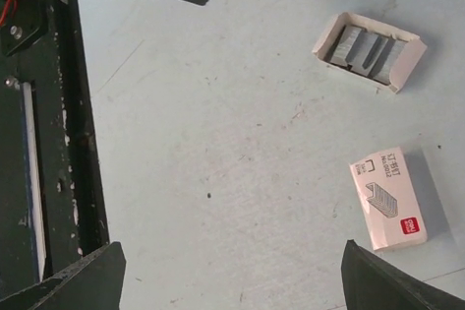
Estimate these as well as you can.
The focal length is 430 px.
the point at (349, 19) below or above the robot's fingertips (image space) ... above
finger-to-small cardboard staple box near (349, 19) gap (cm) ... 20.1
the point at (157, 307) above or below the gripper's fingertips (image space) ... below
